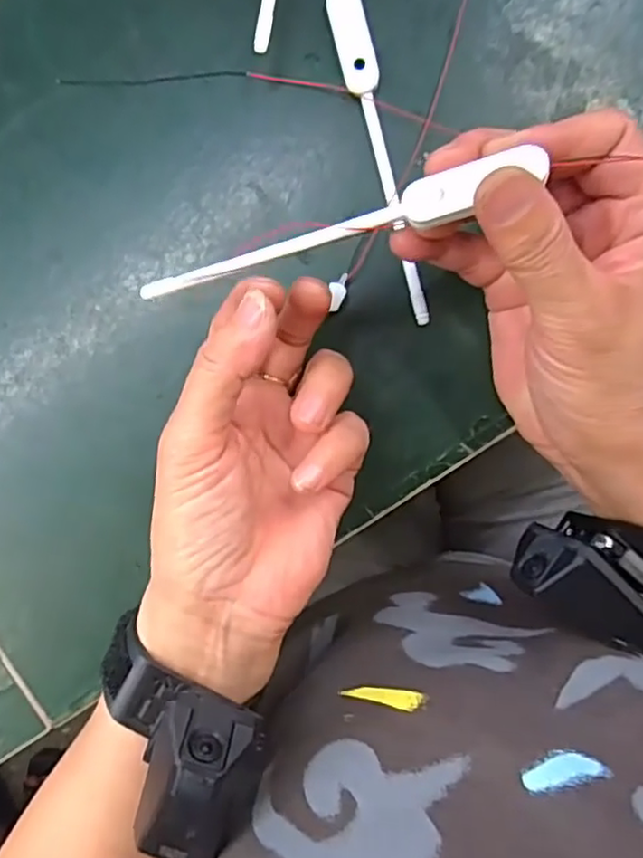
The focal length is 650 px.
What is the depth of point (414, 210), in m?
0.225
